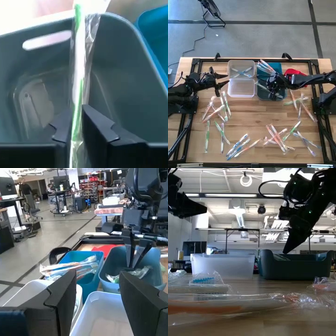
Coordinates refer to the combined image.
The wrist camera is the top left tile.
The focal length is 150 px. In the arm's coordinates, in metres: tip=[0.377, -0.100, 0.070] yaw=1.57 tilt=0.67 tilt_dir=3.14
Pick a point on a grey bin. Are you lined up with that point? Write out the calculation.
Grey bin: pixel (19, 97)
Spot straight below the gripper: (73, 118)
Error right in the image: about -0.064 m
Error up in the image: about 0.023 m
Image right, in the arm's axes = (cos(yaw), sin(yaw)) = (cos(1.57), sin(1.57)) = (0.001, 1.000)
Image up, in the arm's axes = (-sin(yaw), cos(yaw)) = (-1.000, 0.001)
Move = error right * image right + error up * image up = -0.064 * (0.001, 1.000) + 0.023 * (-1.000, 0.001) = (-0.023, -0.064) m
Target = tip + move = (0.377, -0.100) + (-0.023, -0.064) = (0.354, -0.164) m
Distance to move = sqrt((-0.023)^2 + (-0.064)^2) = 0.068 m
Lined up (within 0.02 m)? 0.068 >= 0.02, so no
